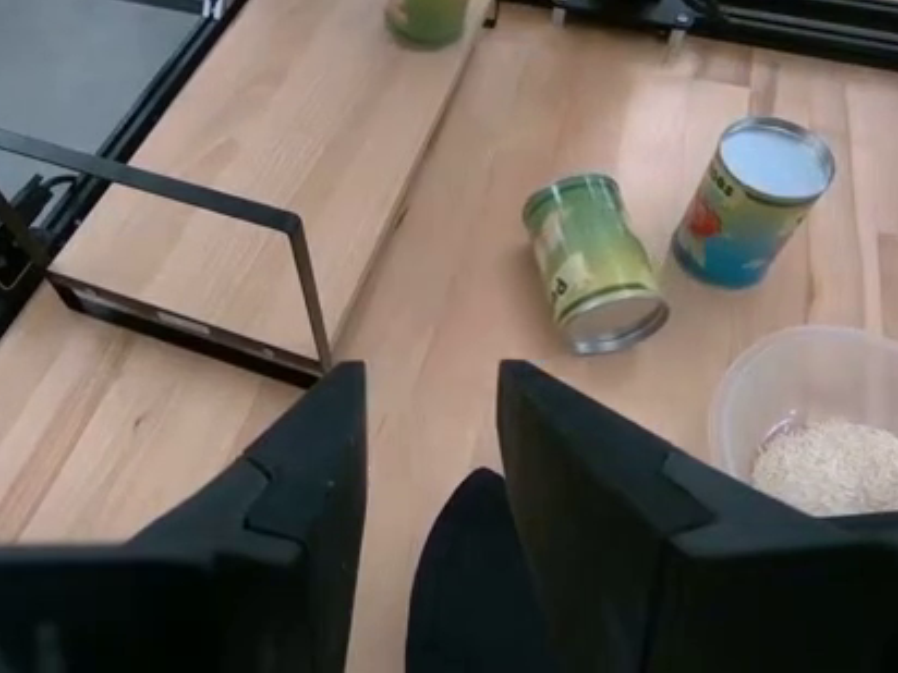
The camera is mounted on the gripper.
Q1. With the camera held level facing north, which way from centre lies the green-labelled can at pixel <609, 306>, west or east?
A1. east

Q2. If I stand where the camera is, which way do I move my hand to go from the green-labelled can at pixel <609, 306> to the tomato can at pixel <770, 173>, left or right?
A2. right

